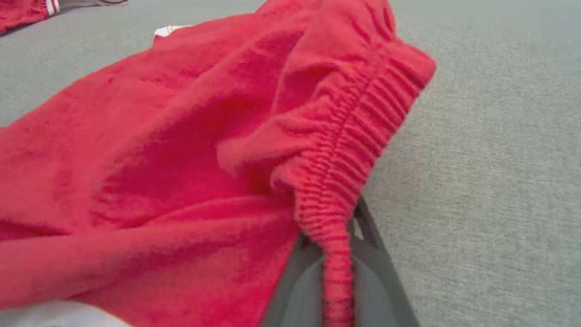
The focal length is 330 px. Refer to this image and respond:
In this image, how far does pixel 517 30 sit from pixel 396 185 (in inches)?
8.91

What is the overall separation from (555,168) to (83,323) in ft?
0.74

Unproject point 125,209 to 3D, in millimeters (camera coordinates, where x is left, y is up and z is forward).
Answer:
(69, -20, 145)

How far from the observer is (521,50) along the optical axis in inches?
9.40

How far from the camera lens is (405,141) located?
17.8 centimetres

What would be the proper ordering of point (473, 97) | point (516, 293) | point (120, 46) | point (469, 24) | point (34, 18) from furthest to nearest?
point (34, 18), point (120, 46), point (469, 24), point (473, 97), point (516, 293)

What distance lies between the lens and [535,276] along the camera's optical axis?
0.12 meters

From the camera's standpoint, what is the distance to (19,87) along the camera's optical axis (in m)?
0.29

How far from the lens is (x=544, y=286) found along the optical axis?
115 millimetres

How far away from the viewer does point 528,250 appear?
0.13 meters

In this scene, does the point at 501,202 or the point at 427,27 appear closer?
the point at 501,202

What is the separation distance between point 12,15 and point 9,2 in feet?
0.06

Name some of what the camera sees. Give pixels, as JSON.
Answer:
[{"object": "gathered elastic waistband", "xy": [353, 135]}]

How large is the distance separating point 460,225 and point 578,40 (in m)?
0.24

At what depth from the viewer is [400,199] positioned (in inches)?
6.02

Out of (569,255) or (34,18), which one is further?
(34,18)

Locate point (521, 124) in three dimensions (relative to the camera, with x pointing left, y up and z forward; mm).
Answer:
(-135, 23, 176)

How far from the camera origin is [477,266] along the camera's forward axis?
125mm
